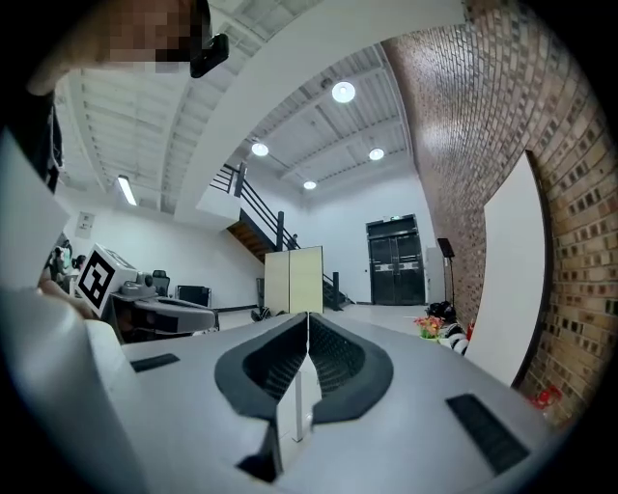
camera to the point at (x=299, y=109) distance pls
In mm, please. Close to 3448 mm.
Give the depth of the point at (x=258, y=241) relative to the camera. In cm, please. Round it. Estimated at 436 cm.
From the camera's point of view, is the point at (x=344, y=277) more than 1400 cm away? no
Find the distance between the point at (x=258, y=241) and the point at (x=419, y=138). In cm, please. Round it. Best guess: 542 cm.
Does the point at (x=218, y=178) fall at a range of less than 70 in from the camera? no
